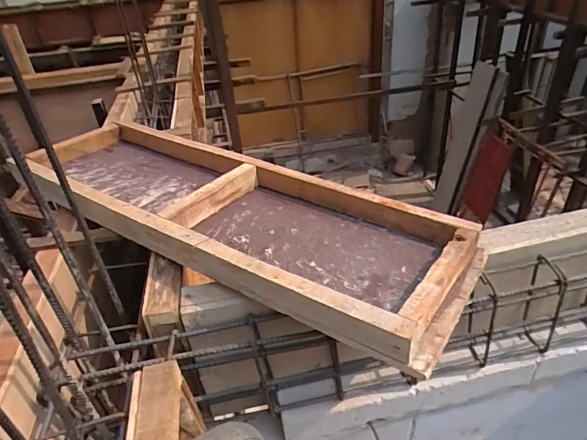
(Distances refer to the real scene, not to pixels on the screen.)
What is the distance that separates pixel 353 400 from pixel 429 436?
1.003ft

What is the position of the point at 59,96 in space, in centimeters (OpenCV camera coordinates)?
(-119.2, -63.1, 214.8)

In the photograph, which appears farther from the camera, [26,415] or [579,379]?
[579,379]

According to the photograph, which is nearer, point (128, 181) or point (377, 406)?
point (377, 406)

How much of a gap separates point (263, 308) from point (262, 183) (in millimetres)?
383

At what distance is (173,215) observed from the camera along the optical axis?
0.919 metres

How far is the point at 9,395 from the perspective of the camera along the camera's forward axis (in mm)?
698

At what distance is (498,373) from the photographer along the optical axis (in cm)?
97.8

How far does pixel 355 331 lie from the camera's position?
0.660 m

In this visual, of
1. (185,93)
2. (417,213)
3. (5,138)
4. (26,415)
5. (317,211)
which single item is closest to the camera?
(5,138)

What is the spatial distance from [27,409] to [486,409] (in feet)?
3.341

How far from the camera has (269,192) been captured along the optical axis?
1086 mm

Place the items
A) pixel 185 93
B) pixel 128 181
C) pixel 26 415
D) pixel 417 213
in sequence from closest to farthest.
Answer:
pixel 26 415 < pixel 417 213 < pixel 128 181 < pixel 185 93

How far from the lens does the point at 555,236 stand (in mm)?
925

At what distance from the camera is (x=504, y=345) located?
102.8 cm

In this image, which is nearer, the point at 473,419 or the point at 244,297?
the point at 244,297

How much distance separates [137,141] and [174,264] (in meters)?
0.617

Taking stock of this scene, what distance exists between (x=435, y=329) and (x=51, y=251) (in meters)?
0.820

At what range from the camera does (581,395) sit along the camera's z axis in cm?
112.7

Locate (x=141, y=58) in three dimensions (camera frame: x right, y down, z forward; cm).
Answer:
(-80.9, -85.9, 223.8)

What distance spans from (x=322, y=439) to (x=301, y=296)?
1.543ft

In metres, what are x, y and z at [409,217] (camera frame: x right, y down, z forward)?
(0.250, -0.006, 0.911)

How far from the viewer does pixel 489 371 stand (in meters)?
0.964
